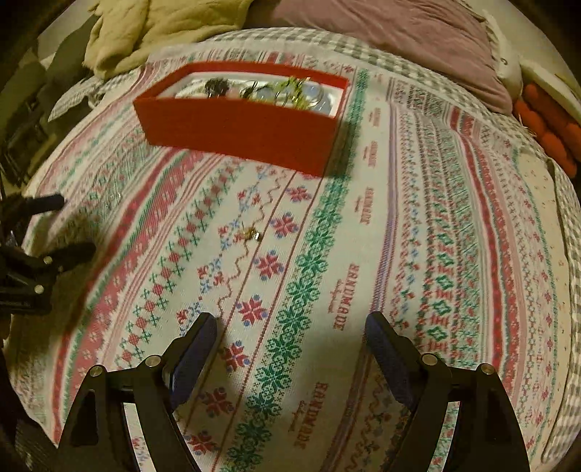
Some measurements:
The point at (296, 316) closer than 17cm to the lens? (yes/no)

yes

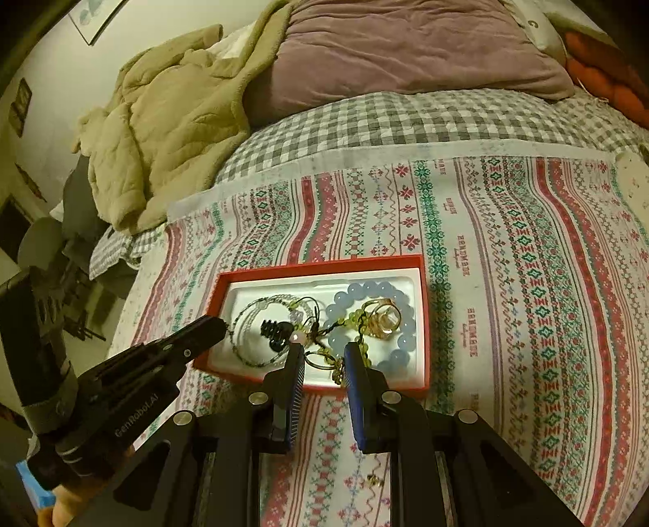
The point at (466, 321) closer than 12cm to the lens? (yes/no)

no

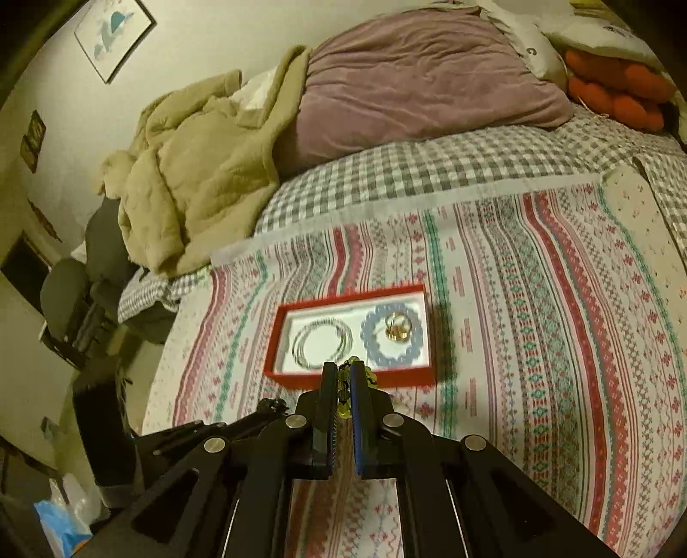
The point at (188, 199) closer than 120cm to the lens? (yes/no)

yes

